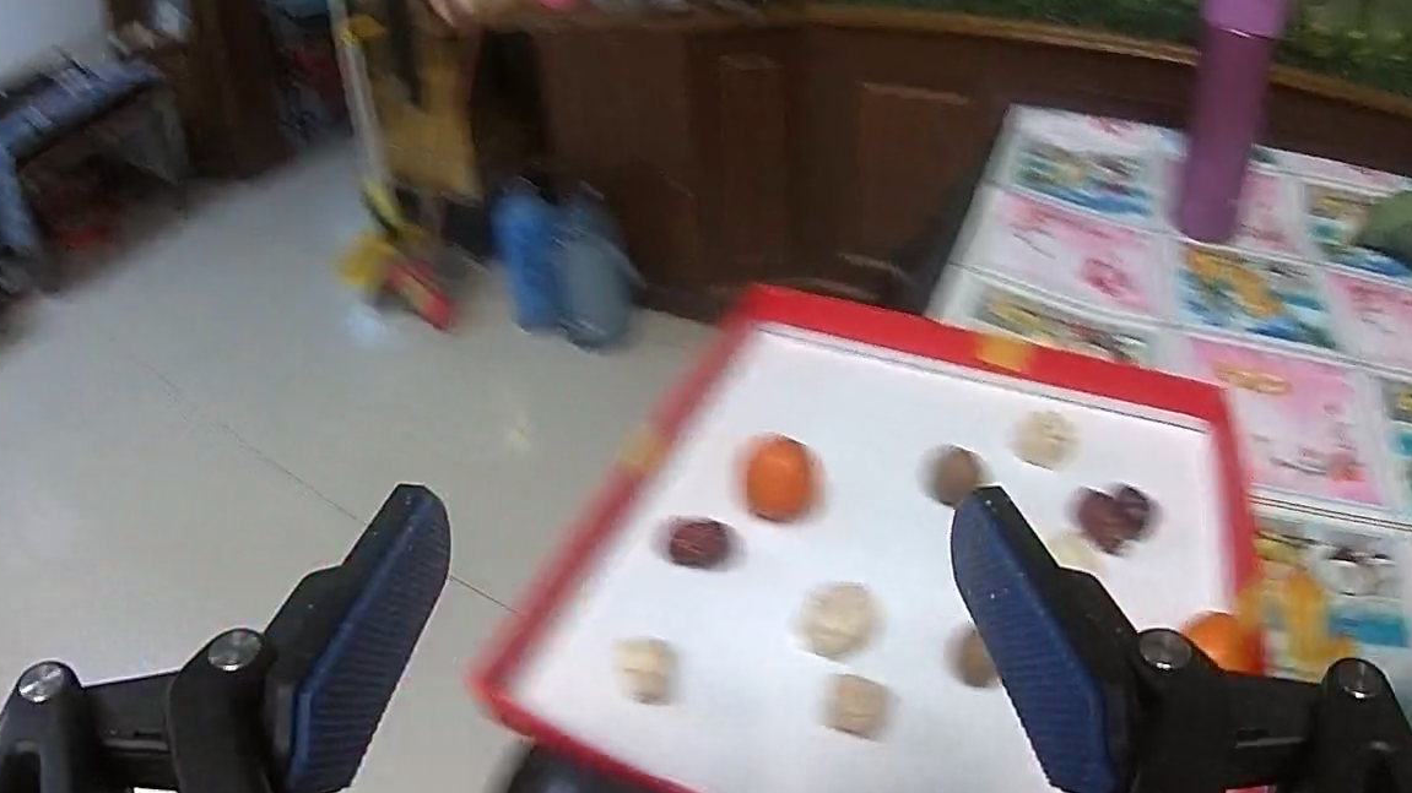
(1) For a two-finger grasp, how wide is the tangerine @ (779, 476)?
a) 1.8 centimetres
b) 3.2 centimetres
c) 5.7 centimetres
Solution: b) 3.2 centimetres
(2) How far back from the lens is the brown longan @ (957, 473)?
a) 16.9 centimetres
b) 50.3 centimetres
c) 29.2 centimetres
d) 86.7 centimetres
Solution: c) 29.2 centimetres
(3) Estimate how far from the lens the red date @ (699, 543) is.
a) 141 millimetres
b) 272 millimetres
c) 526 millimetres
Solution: b) 272 millimetres
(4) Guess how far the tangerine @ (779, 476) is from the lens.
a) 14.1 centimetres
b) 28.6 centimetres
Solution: b) 28.6 centimetres
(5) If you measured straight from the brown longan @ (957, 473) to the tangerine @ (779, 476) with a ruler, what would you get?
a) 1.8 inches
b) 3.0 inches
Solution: b) 3.0 inches
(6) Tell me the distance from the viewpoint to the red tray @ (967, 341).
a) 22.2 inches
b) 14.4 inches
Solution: b) 14.4 inches
